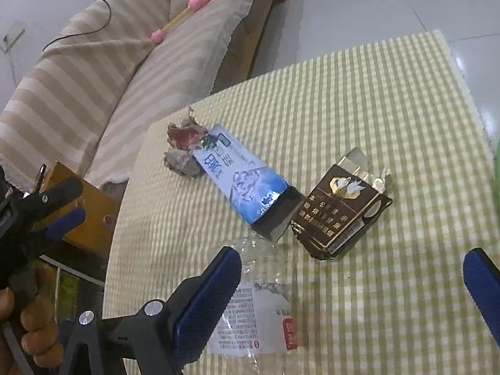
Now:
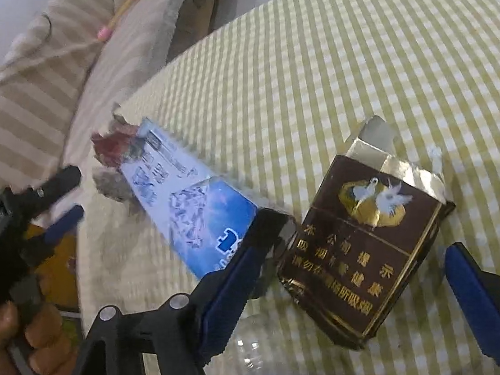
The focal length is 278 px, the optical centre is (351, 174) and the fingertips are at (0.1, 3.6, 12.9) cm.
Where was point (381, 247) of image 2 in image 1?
[344, 207]
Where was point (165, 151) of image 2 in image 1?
[233, 147]
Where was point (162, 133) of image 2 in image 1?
[231, 136]
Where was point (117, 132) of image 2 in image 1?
[190, 128]
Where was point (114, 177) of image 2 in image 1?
[184, 157]
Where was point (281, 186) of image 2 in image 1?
[300, 181]
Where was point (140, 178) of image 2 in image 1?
[211, 160]
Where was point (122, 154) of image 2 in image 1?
[192, 144]
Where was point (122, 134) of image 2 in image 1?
[193, 130]
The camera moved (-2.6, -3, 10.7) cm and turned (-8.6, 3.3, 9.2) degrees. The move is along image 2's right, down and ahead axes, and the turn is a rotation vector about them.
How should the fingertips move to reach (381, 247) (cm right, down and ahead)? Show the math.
Same point in image 1: (344, 207)
Lens distortion: small
With the camera's turn undone = (344, 207) rotated by (8.6, -3.3, -9.2) degrees = (330, 167)
Parallax in y = 167 - 247 = -80 px
Pixels from centre = 167 - 174 = -7 px
Depth = (focal length * move down - pixels from centre * move ahead) / parallax = (278 * (-3) - (-7) * 10.7) / (-80) = (-834 - (-74.9)) / (-80) = -759.1 / (-80) = 9.5 cm
Right of the camera = (x - centre x) * depth / focal length = (381 - 351) * 9.5 / 278 = 1.0 cm
Down from the camera = (y - centre y) * depth / focal length = (247 - 174) * 9.5 / 278 = 2.5 cm
Offset = (right, down, depth) - fingertips = (1.0, 2.5, 9.5) - (0.1, 3.6, 12.9) = (0.9, -1.1, -3.4) cm
Between the fingers? no
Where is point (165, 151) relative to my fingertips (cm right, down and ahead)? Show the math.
Same point in image 1: (233, 147)
Lens distortion: too large to triangulate
Depth by eye: about 14.2 cm
Right of the camera: about -11.4 cm
Down from the camera: about -1.4 cm
Offset = (right, down, depth) - fingertips = (-11.4, -1.4, 14.2) - (0.1, 3.6, 12.9) = (-11.5, -5.0, 1.3) cm
Between the fingers? no
